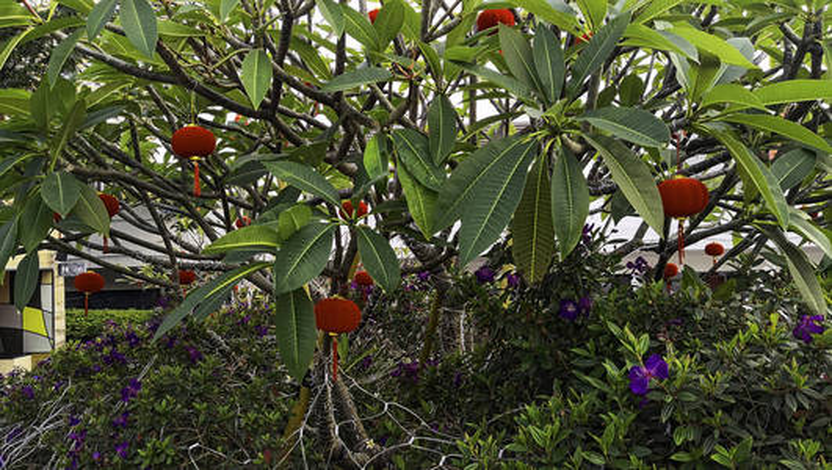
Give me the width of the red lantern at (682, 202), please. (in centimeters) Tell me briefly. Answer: The red lantern at (682, 202) has a width of 10.7 centimeters.
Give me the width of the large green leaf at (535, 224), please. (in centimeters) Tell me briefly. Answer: The large green leaf at (535, 224) has a width of 9.8 centimeters.
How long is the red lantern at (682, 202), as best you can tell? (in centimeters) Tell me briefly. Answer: A ruler laid along the red lantern at (682, 202) would read about 20.3 centimeters.
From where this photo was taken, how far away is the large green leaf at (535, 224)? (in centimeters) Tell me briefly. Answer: The range from the camera to the large green leaf at (535, 224) is 197.3 centimeters.
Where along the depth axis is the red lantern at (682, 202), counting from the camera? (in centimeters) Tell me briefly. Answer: In this image, the depth of the red lantern at (682, 202) is roughly 199.7 centimeters.
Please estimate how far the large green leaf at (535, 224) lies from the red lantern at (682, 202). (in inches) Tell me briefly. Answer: Straight-line distance, the large green leaf at (535, 224) to the red lantern at (682, 202): 13.9 inches.
